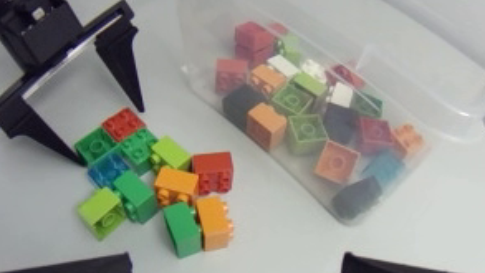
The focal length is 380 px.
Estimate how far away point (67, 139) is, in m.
0.345
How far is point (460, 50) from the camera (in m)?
0.286
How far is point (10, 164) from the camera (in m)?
0.323
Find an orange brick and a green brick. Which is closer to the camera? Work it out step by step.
Orange brick: at (265, 124), depth ≈ 32.1 cm
Green brick: at (100, 209), depth ≈ 27.2 cm
Comparison: 27.2 < 32.1
Closer to the camera: green brick
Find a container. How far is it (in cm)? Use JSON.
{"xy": [353, 55], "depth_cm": 18.1}
